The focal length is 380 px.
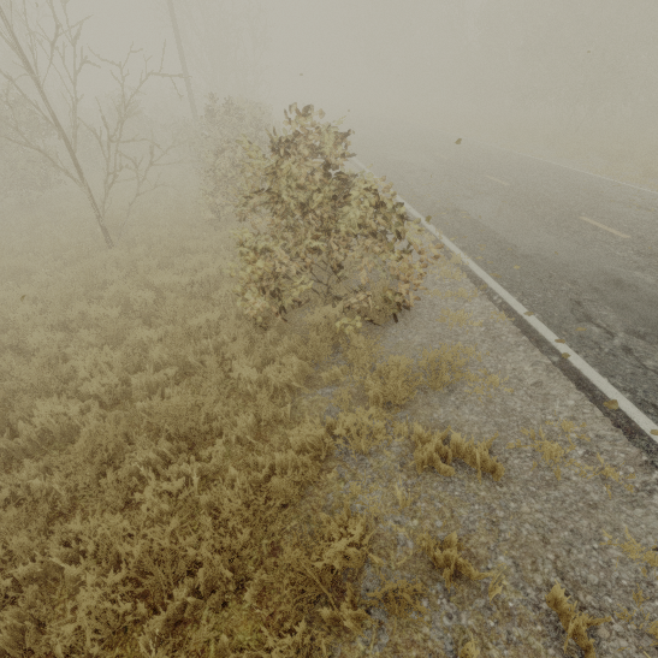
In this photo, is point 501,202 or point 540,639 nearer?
point 540,639

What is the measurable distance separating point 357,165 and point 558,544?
16.8 metres

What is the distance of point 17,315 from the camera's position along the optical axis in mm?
6808

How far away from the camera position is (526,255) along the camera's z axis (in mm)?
8262

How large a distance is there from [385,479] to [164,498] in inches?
92.1

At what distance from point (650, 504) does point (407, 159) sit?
54.0ft

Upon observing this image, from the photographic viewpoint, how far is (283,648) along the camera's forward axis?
3064 millimetres

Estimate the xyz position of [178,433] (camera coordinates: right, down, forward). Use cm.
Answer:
(-188, 130, 477)

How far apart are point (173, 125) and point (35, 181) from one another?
772 cm

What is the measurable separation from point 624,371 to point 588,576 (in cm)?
293

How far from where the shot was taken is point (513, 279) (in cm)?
749

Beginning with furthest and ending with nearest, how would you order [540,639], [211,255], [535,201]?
[535,201] > [211,255] > [540,639]

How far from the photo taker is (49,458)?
179 inches

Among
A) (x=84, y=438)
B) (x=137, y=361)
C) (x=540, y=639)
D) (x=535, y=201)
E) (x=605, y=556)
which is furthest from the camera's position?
(x=535, y=201)

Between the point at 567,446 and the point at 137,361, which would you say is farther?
the point at 137,361

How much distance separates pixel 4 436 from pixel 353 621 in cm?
477

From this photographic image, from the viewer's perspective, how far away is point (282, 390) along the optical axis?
18.7ft

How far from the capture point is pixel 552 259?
8021mm

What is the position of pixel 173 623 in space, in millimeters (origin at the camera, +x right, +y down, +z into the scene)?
(-1341, 2534, 3345)

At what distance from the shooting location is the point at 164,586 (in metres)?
3.34

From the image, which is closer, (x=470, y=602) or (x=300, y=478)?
(x=470, y=602)

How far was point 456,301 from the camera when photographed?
727 cm
